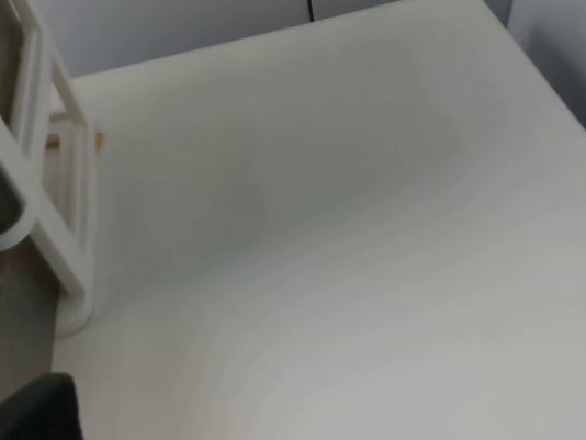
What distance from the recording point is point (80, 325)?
1.466 ft

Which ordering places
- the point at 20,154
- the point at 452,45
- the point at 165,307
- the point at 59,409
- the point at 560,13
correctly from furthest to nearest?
the point at 560,13
the point at 452,45
the point at 165,307
the point at 20,154
the point at 59,409

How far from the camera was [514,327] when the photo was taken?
0.402 metres

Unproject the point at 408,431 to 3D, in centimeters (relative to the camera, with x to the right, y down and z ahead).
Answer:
(6.5, 11.9, 37.0)

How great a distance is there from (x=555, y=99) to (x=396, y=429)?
0.311 m

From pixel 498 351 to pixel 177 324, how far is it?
0.205m

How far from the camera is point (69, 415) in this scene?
11.0cm

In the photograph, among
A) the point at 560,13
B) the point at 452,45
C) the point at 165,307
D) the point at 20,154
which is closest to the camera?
the point at 20,154

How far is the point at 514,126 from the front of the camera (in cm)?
51.6

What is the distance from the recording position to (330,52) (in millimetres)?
615

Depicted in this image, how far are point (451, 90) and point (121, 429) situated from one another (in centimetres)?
36.7

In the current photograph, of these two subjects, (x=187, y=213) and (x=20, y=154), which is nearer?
(x=20, y=154)

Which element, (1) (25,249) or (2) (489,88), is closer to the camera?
(1) (25,249)

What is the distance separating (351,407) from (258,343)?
0.074 meters

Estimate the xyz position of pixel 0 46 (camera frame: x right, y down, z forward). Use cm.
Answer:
(-19.3, -11.4, 44.7)

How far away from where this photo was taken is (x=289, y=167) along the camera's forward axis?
523 millimetres

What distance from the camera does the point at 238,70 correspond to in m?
0.616

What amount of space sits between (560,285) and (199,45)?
19.86 inches

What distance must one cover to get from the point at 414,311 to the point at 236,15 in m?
0.457

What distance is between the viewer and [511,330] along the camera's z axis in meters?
0.401

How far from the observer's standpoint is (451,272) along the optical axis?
1.428 feet

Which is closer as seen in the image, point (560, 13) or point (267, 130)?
point (267, 130)

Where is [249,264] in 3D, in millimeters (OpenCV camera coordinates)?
(-30, 32, 464)
